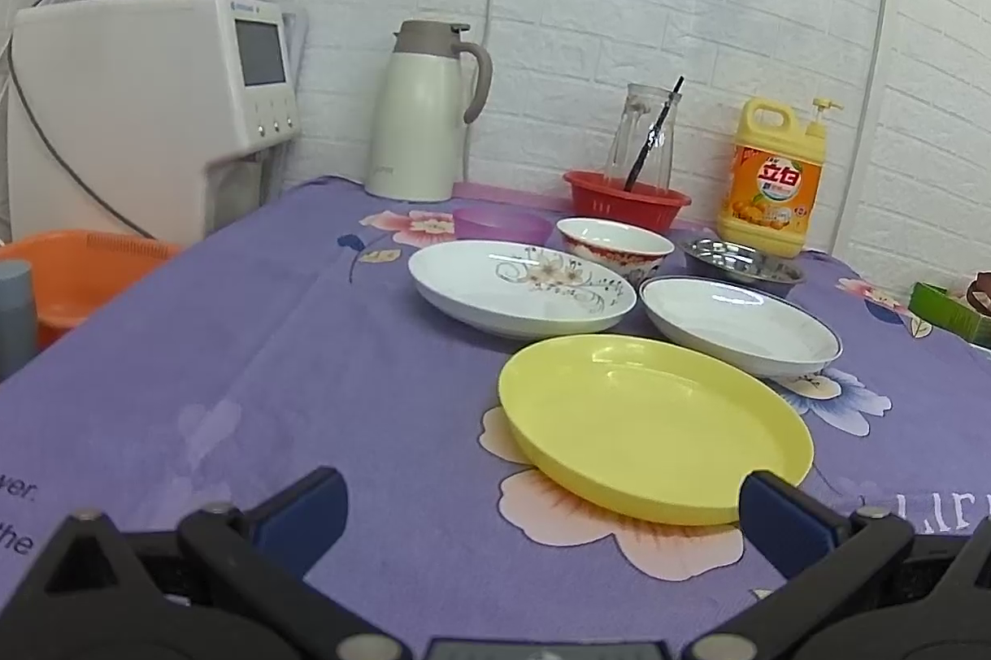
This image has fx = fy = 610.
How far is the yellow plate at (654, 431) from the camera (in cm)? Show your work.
Real span ≈ 17.2 cm
Opposite edges: (499, 382), (802, 478)
Span in the image = sqrt((802 - 499)^2 + (478 - 382)^2) = 318 px
Depth = focal length * real span / span in the image = 610 * 17.2 / 318 = 33.0 cm
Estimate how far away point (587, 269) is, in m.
0.535
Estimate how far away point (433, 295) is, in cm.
41.3
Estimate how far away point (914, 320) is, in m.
0.648
